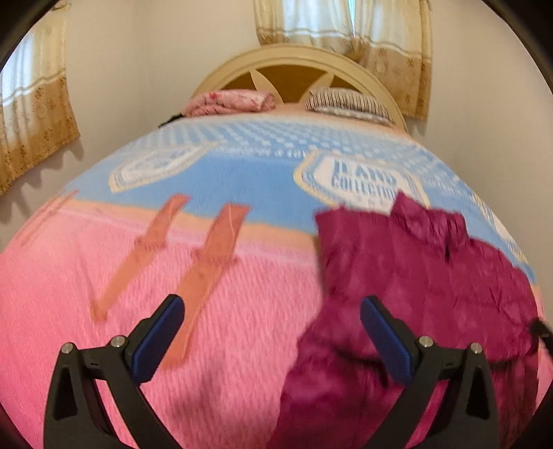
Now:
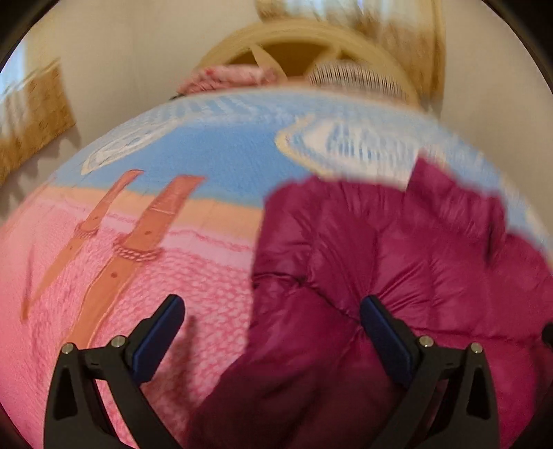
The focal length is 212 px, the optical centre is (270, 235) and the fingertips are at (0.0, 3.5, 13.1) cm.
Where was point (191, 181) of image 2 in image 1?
[240, 209]
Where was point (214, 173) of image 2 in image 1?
[254, 203]
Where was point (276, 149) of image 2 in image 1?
[296, 185]
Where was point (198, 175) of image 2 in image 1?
[243, 204]
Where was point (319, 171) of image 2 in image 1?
[329, 204]
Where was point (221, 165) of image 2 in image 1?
[257, 196]
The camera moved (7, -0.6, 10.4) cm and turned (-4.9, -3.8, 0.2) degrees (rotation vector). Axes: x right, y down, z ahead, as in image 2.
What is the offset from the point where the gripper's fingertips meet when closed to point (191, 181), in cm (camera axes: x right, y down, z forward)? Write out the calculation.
In image 1: (240, 209)
Lens distortion: too large to triangulate
Estimated depth ~ 24.6 cm
Right of the camera ~ -9.9 cm
Down from the camera ~ -6.7 cm
Offset = (right, down, depth) - fingertips = (-9.9, -6.7, 24.6) - (0.0, 3.5, 13.1) = (-9.9, -10.2, 11.5) cm
Between the fingers? no
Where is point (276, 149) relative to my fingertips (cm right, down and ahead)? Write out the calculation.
In image 1: (296, 185)
Lens distortion: small
Corrected for the turn = (296, 185) rotated by (4.9, 3.8, -0.2) degrees = (311, 165)
Disparity in x = 311 - 276 = 35 px
Pixels from centre = 311 - 270 = 41 px
Depth = (focal length * move right - pixels from centre * move ahead) / disparity = (212 * 7 - 41 * 10.4) / 35 = (1484 - 426.4) / 35 = 1057.6 / 35 = 30.2 cm
Right of the camera ~ 1.0 cm
Down from the camera ~ -12.9 cm
Offset = (right, down, depth) - fingertips = (1.0, -12.9, 30.2) - (0.0, 3.5, 13.1) = (1.0, -16.4, 17.1) cm
Between the fingers? no
